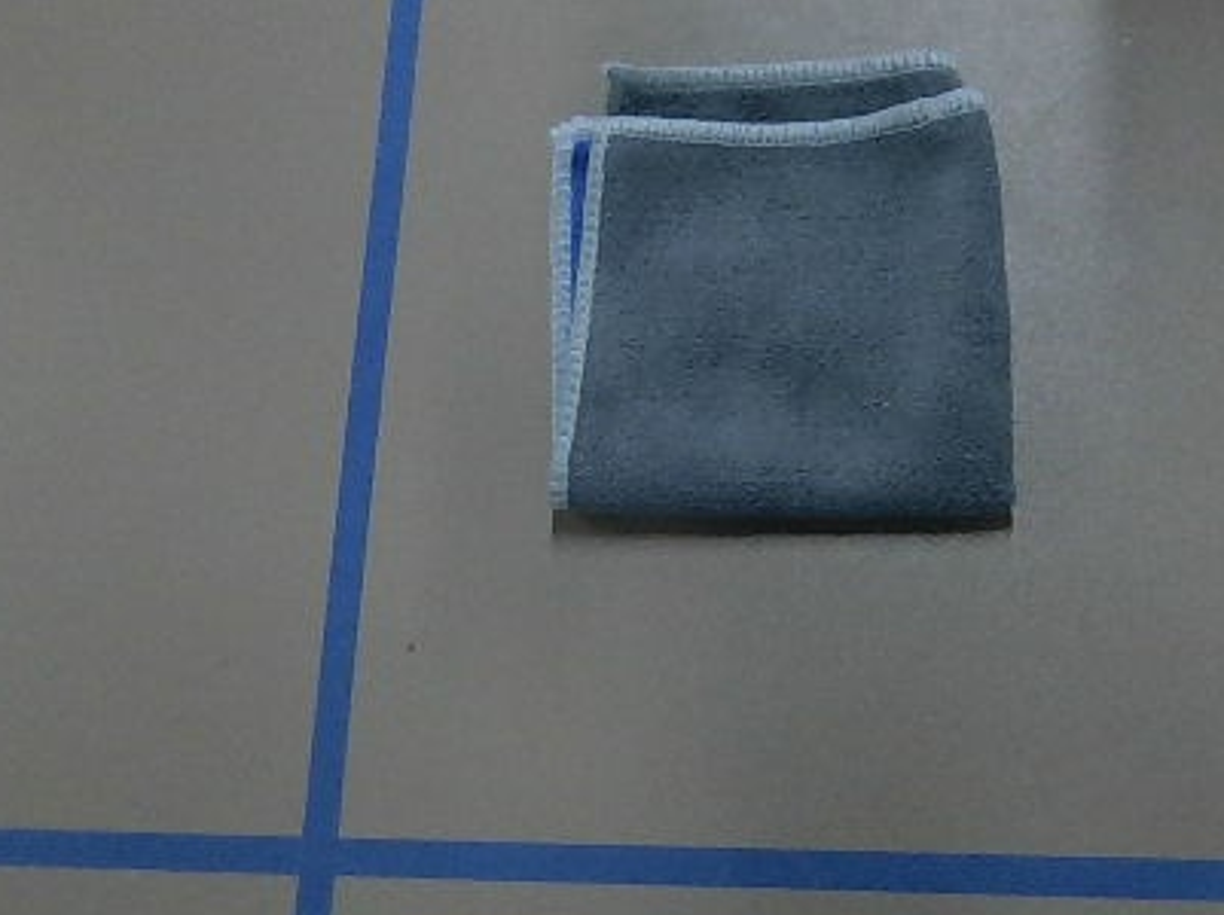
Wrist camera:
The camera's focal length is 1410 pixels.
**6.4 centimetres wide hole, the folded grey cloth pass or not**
no

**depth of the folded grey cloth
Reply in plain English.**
I'd estimate 38.9 centimetres.

